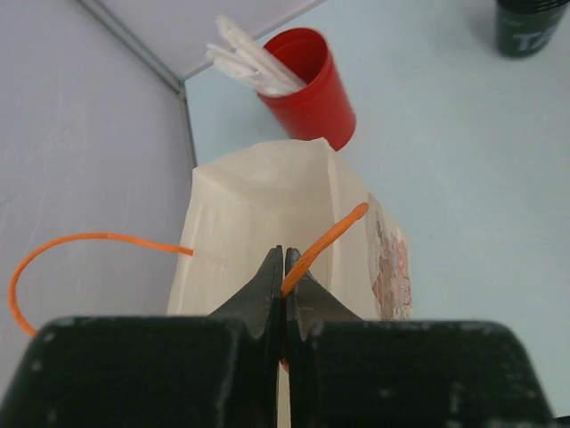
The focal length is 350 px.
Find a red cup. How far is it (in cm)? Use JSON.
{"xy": [317, 111], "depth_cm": 44.2}
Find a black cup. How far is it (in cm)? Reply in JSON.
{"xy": [527, 22], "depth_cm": 40.4}
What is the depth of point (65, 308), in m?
0.353
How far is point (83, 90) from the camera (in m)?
0.492
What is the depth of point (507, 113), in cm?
45.5
